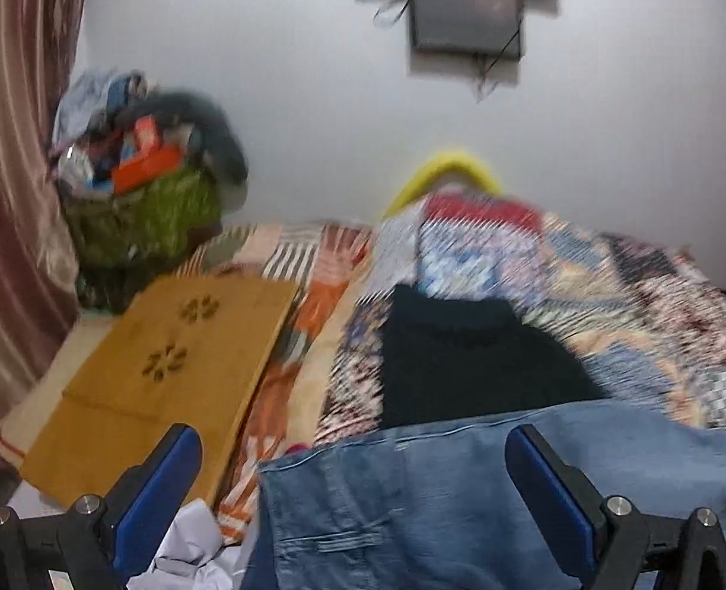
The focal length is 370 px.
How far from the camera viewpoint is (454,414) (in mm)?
329

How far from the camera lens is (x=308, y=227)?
36.23 inches

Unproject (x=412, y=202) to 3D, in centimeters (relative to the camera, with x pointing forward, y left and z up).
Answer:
(141.3, -19.7, 37.0)

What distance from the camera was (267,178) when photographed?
144.8 centimetres

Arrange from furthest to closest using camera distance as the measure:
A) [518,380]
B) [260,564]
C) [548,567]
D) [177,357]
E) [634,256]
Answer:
[634,256], [177,357], [518,380], [260,564], [548,567]

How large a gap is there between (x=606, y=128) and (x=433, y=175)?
78.0 centimetres

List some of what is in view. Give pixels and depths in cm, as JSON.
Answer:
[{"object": "wooden lap desk", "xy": [162, 369], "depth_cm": 47.0}, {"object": "folded black garment", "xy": [458, 357], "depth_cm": 40.5}, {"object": "cluttered green basket", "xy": [144, 221], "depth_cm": 109.5}]

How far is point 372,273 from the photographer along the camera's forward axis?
0.635m

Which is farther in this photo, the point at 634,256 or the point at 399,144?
the point at 399,144

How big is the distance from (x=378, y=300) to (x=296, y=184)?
105.3cm

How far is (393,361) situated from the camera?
418mm

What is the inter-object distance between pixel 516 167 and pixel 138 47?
1.724 m

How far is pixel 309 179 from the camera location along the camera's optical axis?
1436 mm

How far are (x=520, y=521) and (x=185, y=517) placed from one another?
295mm

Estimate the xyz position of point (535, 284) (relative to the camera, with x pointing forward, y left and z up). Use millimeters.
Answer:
(543, -279, 21)

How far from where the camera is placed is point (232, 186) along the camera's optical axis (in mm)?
1467

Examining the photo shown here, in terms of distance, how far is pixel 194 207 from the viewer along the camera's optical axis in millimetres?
1275
